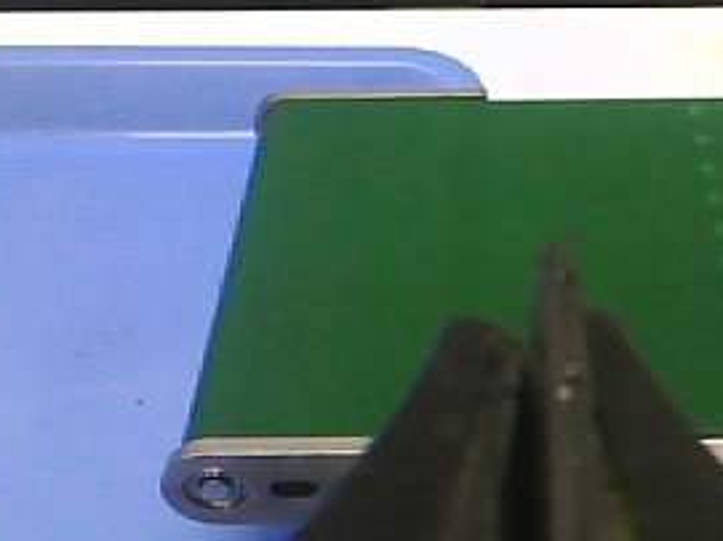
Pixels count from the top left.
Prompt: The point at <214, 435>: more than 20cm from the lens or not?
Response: Yep

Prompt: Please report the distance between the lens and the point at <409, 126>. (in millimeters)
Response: 442mm

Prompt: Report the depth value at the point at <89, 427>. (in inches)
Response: 17.3in

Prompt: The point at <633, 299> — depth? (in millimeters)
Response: 373mm

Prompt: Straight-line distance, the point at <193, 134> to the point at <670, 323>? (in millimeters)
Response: 254mm

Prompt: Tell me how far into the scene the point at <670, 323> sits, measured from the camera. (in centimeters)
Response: 36.5cm

